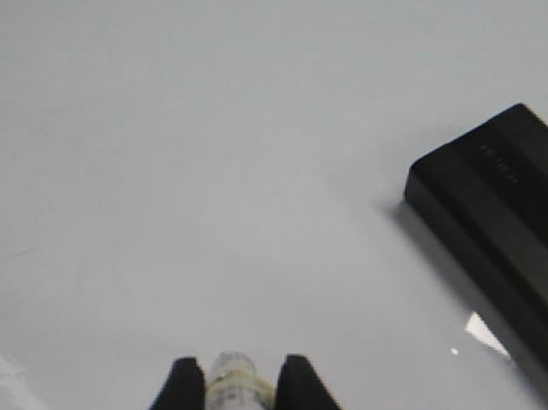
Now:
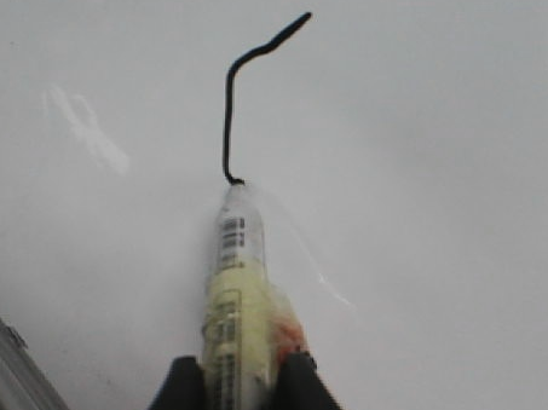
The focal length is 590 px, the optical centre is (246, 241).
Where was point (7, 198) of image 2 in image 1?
out of view
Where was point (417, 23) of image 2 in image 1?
[320, 360]
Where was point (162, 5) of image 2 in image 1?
[107, 338]
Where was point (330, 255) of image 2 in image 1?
out of view
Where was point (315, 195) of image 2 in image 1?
out of view
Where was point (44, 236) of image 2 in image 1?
out of view
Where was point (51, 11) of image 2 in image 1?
[7, 340]
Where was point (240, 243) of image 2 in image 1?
out of view
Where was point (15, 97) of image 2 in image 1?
out of view
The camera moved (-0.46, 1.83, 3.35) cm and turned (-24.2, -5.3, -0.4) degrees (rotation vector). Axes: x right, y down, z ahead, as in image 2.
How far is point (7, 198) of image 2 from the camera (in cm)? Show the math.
In image 1: out of view, so can't triangulate
Estimated depth ~ 22.4 cm
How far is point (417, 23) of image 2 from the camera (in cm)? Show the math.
In image 1: (320, 360)
Lens distortion: small
With the camera's turn undone = (320, 360) rotated by (24.2, 5.3, 0.4) degrees = (378, 107)
Disparity in y = 107 - 23 = 84 px
Pixels from centre = 107 - 241 = -134 px
Depth = (focal length * move down - pixels from centre * move ahead) / disparity = (590 * 1.83 - (-134) * 3.35) / 84 = (1079.7 - (-448.9)) / 84 = 1528.6 / 84 = 18.2 cm
